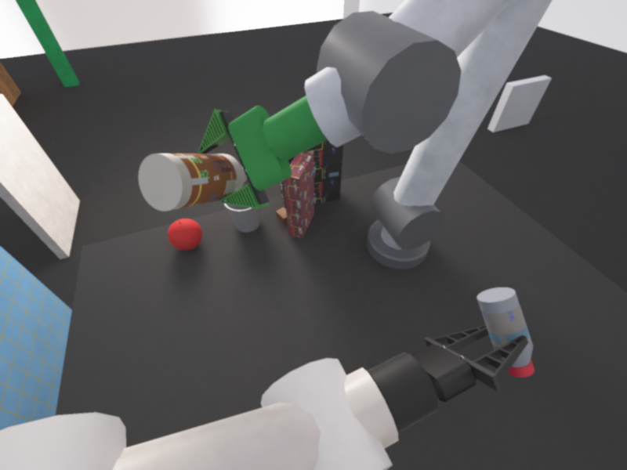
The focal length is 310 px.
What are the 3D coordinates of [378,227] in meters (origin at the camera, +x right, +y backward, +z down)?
(0.147, -0.713, -0.017)

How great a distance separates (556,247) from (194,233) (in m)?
0.813

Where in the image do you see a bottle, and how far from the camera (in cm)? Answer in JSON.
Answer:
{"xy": [506, 325], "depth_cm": 37.7}

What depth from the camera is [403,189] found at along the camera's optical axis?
0.585m

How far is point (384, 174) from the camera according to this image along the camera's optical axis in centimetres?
91.1

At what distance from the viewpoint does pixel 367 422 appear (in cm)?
31.6

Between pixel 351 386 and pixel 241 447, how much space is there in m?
0.131

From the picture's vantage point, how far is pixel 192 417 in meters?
0.485

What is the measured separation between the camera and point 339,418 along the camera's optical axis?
1.015 feet

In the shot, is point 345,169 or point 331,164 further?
point 345,169

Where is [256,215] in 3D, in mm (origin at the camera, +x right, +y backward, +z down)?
(-133, -731, -45)

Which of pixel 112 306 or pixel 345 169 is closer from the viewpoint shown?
pixel 112 306

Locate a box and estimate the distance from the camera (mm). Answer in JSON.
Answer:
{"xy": [299, 194], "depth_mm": 642}

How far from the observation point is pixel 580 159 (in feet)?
6.656

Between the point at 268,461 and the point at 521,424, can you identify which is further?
the point at 521,424

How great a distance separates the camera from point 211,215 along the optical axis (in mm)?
800

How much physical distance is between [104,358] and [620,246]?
82.64 inches

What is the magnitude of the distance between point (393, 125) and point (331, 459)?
315mm

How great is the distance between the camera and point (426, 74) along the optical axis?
0.895 feet
